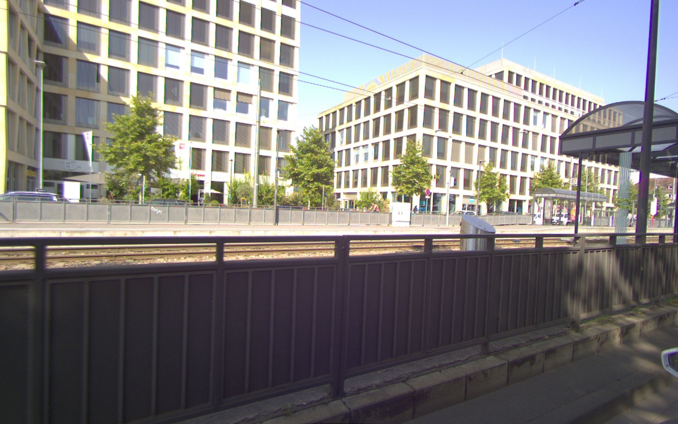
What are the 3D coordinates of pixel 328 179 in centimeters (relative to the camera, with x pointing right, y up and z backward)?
(-110, 291, -3009)

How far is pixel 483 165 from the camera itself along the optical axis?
43806 millimetres

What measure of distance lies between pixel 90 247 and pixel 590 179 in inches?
2583

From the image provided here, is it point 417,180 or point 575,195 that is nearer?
point 575,195

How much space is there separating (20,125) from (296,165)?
23.9 metres

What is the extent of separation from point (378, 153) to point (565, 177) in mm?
31732

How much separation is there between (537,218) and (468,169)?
24652mm

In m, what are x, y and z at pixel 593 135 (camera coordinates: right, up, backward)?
(4.40, 1.33, -6.07)

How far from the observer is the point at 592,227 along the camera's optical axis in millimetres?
25452

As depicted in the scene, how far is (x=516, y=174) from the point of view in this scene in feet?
188

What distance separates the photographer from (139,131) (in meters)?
23.9

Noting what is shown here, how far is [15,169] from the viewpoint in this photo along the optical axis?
29.7 m

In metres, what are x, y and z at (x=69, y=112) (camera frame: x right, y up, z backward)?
(-28.05, 10.06, -35.83)

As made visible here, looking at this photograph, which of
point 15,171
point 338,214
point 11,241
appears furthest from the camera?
point 15,171

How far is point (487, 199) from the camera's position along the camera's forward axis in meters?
45.9

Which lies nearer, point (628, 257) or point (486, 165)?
point (628, 257)

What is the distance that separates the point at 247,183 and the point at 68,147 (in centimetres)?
1860

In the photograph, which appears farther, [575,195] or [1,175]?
[1,175]

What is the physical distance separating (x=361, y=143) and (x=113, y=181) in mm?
37315

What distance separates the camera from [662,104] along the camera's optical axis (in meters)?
5.66

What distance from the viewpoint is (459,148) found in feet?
165

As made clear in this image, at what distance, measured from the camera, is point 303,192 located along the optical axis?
38.7 metres

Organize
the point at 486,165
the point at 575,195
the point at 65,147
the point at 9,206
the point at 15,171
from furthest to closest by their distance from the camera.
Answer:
the point at 486,165
the point at 65,147
the point at 15,171
the point at 9,206
the point at 575,195
